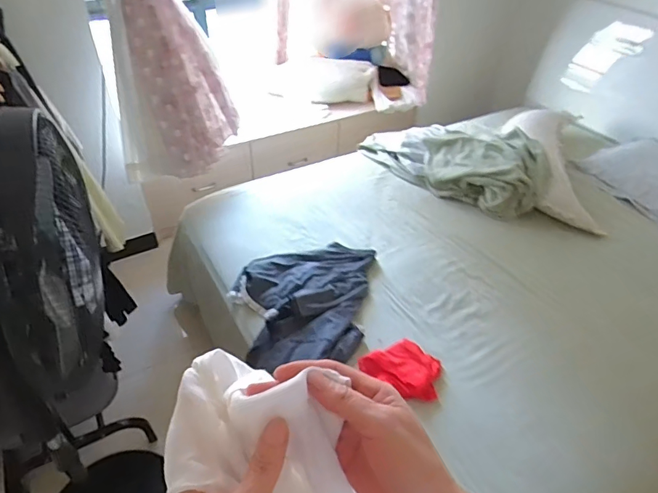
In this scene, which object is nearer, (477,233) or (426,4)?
(477,233)

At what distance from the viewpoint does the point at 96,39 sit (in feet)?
5.11

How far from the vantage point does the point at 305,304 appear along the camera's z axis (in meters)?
1.21

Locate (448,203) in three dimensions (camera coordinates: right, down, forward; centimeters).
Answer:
(45.3, -16.3, 169.6)

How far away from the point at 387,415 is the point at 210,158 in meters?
1.62

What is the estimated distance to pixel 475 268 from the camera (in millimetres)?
1454

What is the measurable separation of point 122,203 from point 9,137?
1.44 meters

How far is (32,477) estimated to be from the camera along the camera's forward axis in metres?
1.33

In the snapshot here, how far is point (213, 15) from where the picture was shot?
2.33m

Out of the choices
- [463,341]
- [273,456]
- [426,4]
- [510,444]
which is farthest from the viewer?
[426,4]

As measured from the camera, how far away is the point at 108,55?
155.3 cm

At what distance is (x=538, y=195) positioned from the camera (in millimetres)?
1632

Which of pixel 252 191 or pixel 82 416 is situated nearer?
pixel 82 416

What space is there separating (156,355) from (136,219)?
621 millimetres

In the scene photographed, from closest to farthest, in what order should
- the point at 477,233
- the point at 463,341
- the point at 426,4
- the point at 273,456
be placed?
the point at 273,456 < the point at 463,341 < the point at 477,233 < the point at 426,4

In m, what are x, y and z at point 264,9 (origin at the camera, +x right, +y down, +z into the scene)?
(-0.336, -1.226, 2.309)

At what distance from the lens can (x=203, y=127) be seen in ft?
5.63

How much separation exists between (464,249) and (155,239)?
1387 mm

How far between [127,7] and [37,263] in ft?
3.55

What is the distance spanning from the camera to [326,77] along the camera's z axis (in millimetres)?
2376

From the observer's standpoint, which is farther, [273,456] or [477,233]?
[477,233]

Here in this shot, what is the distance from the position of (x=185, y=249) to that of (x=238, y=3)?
1402mm

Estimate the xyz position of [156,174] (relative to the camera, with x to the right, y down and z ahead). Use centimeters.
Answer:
(-66.5, -27.9, 171.8)
